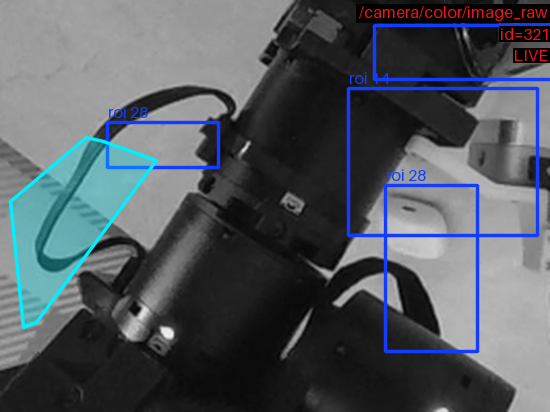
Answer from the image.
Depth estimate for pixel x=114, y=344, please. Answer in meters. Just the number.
0.247
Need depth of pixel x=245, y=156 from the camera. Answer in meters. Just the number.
0.262
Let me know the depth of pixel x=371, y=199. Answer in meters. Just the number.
0.274
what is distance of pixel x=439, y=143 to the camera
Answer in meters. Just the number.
0.256
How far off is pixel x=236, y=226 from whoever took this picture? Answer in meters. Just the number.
0.261
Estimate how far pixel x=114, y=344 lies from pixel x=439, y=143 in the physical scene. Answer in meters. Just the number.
0.115
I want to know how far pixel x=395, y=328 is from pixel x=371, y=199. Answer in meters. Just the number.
0.045
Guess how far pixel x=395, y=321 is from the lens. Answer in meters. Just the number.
0.254
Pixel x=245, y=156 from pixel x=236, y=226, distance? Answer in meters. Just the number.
0.022
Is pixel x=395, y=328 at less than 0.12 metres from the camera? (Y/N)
N
